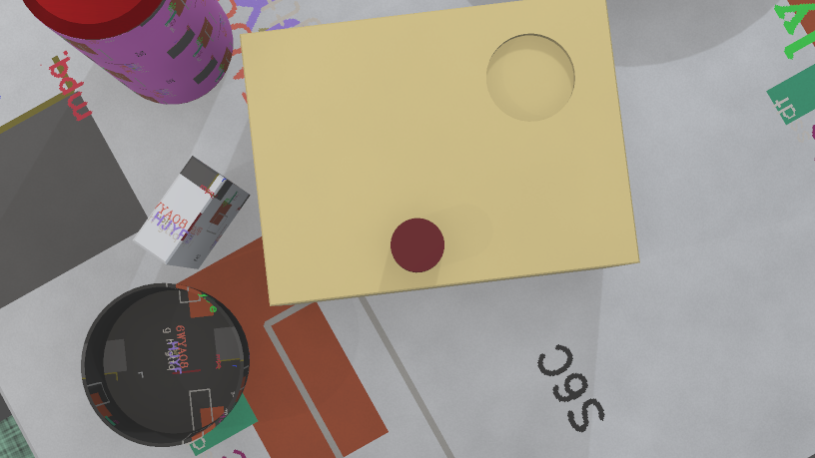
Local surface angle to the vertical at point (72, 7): 90°
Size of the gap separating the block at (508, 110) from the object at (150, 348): 22 mm
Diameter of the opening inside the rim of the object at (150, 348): 63 mm
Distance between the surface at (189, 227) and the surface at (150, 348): 82 mm
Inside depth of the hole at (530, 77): 3 mm
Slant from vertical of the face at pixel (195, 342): 90°
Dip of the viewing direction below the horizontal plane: 87°
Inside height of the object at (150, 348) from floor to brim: 24 mm
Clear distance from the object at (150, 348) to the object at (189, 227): 7 mm
